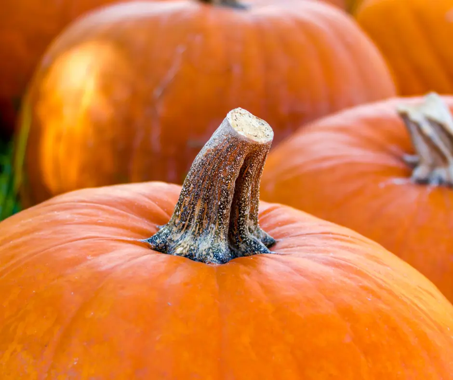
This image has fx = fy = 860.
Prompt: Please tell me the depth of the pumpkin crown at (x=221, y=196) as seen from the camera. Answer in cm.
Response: 52.3

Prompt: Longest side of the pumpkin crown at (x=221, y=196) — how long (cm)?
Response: 9.5

